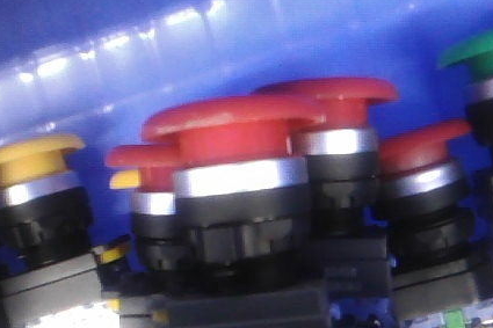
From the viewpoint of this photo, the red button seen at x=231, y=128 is 10 cm away.
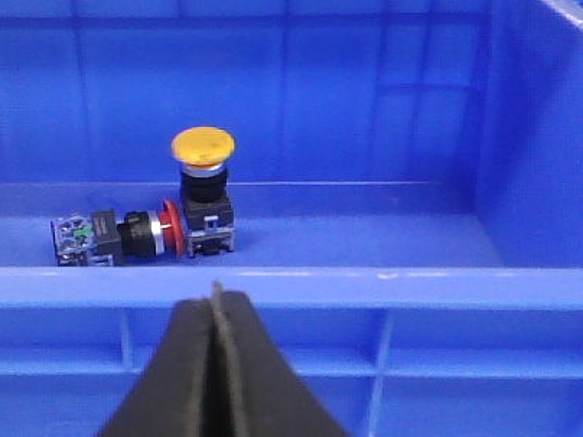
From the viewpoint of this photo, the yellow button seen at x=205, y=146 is 42 cm away.
